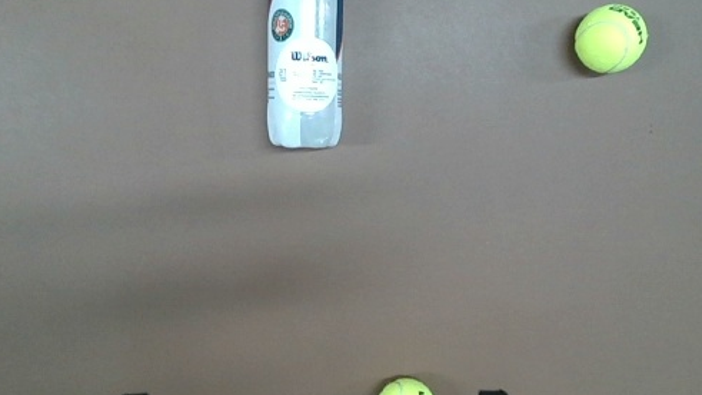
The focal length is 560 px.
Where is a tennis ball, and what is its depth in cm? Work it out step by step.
Pixel: (611, 37)
Edge pixels: (575, 38), (646, 38)
Size in pixels = 646 - 575 = 71 px
Real size ≈ 6.6 cm
Depth = focal length * real size / size in pixels = 560 * 6.6 / 71 = 52.1 cm
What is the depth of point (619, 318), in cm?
64.5
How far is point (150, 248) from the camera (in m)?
0.627
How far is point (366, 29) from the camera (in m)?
0.586
